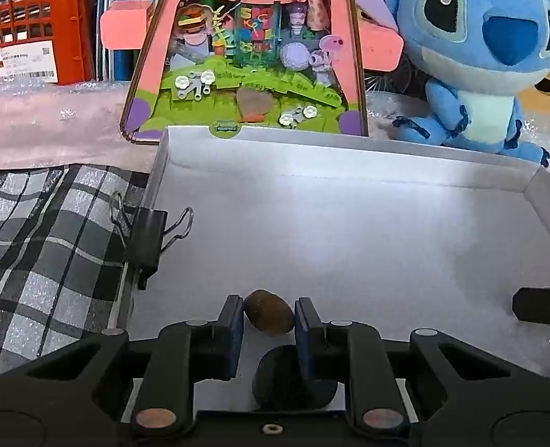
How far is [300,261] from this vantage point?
0.201m

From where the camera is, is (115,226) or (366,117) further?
(366,117)

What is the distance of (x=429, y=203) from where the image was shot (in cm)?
24.7

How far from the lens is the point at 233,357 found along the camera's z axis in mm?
100

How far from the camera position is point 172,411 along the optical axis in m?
0.061

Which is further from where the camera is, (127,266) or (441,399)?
(127,266)

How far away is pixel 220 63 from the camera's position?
0.246 meters

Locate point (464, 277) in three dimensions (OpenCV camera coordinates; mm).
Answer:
(112, 32, 209)

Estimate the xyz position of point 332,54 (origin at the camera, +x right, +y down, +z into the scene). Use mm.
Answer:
(38, -112, 238)

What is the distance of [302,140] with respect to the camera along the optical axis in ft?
0.786

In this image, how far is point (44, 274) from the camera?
0.163 metres

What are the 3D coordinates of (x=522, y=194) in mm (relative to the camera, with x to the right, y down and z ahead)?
(211, -23, 281)

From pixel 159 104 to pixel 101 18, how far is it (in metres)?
0.084

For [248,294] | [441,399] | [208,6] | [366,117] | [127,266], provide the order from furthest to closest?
[366,117], [208,6], [248,294], [127,266], [441,399]

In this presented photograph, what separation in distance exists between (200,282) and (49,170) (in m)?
0.136

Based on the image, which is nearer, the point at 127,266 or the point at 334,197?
the point at 127,266

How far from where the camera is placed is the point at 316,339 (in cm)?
10.1

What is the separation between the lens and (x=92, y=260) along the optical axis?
18.1 centimetres

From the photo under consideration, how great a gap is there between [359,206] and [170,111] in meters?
0.145

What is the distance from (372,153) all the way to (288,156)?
2.23 inches

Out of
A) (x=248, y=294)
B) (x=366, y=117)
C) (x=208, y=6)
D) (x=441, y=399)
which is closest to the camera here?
(x=441, y=399)

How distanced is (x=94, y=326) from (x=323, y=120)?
0.207 meters
